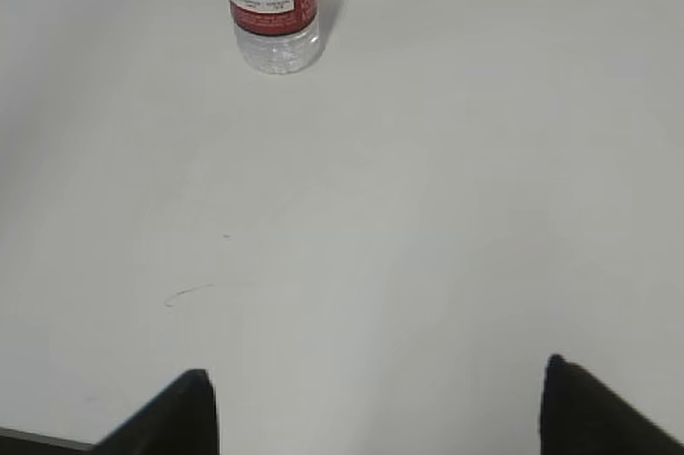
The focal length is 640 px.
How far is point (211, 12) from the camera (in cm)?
52.6
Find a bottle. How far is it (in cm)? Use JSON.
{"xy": [273, 13], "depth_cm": 44.1}
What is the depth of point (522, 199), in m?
0.426
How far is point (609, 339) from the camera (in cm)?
37.0
